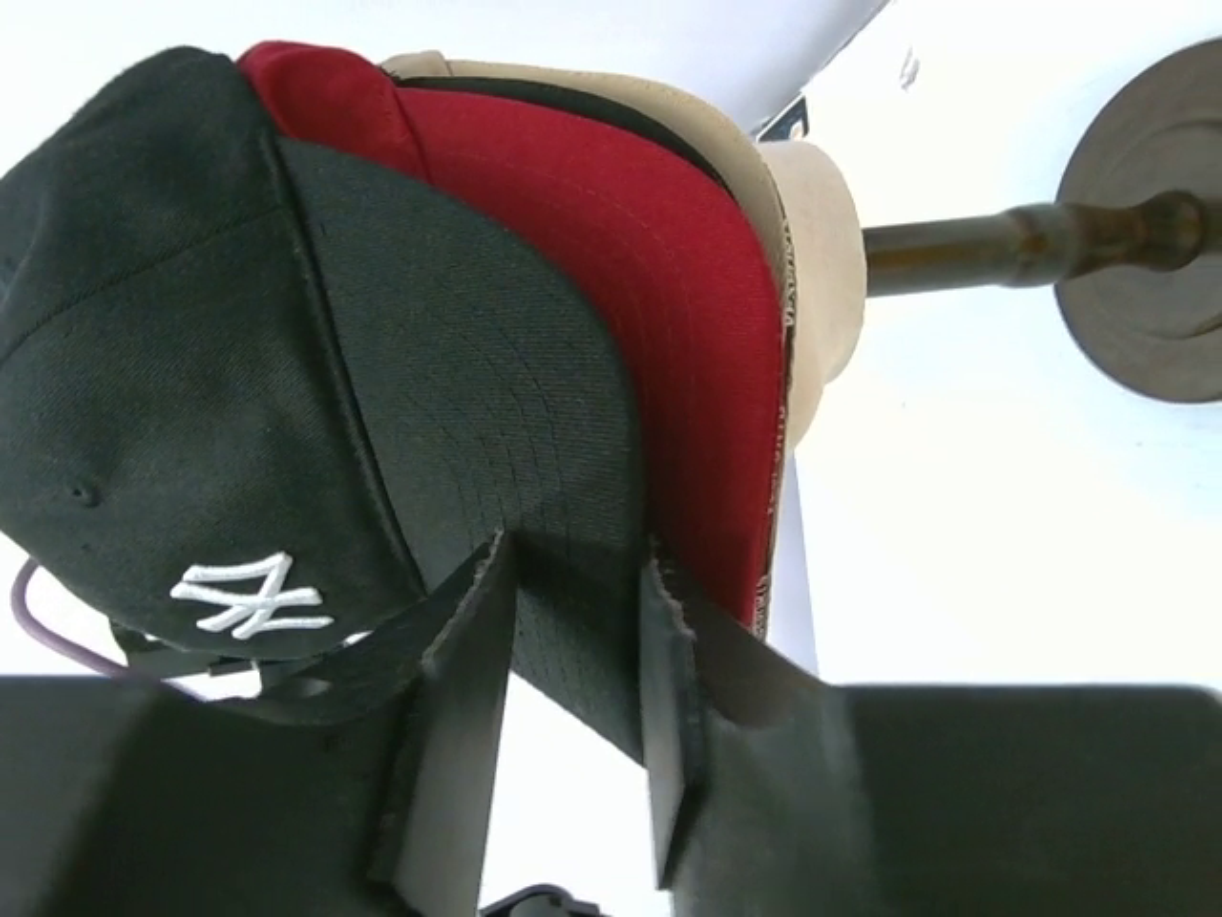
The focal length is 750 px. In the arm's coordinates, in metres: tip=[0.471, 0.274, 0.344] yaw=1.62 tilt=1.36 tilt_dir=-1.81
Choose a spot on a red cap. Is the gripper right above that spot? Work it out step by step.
Red cap: pixel (631, 249)
Going straight down, the gripper lands at: (579, 552)
Offset right in the picture ≈ -0.027 m (measured parallel to the ground, though from here the point appears right of the landing spot)
Offset up in the picture ≈ 0.051 m
Picture right, in the arm's axes = (cos(yaw), sin(yaw)) = (cos(1.62), sin(1.62)) = (-0.049, 0.999)
Picture up, in the arm's axes = (-sin(yaw), cos(yaw)) = (-0.999, -0.049)
Move = offset right * picture right + offset up * picture up = -0.027 * (-0.049, 0.999) + 0.051 * (-0.999, -0.049) = (-0.050, -0.029) m
New position = tip + move = (0.471, 0.274) + (-0.050, -0.029) = (0.421, 0.245) m
Distance to move = sqrt((-0.050)^2 + (-0.029)^2) = 0.058 m
Lined up (within 0.02 m)? 0.058 >= 0.02, so no
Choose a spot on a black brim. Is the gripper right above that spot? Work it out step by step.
Black brim: pixel (554, 459)
Going straight down, the gripper lands at: (579, 552)
Offset right in the picture ≈ -0.002 m
Offset up in the picture ≈ 0.022 m
Picture right, in the arm's axes = (cos(yaw), sin(yaw)) = (cos(1.62), sin(1.62)) = (-0.049, 0.999)
Picture up, in the arm's axes = (-sin(yaw), cos(yaw)) = (-0.999, -0.049)
Move = offset right * picture right + offset up * picture up = -0.002 * (-0.049, 0.999) + 0.022 * (-0.999, -0.049) = (-0.022, -0.003) m
New position = tip + move = (0.471, 0.274) + (-0.022, -0.003) = (0.449, 0.271) m
Distance to move = sqrt((-0.022)^2 + (-0.003)^2) = 0.022 m
Lined up (within 0.02 m)? 0.022 >= 0.02, so no
